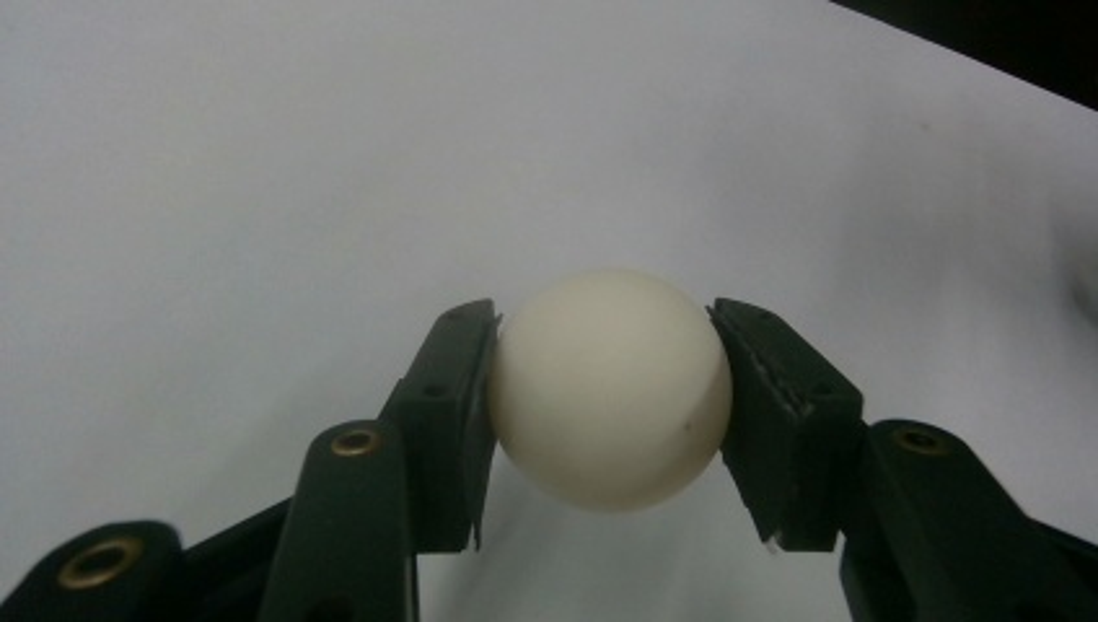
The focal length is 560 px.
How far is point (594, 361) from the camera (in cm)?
7.2
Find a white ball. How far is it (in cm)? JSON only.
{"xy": [612, 379], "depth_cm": 7.1}
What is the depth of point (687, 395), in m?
0.071
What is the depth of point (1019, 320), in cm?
20.1
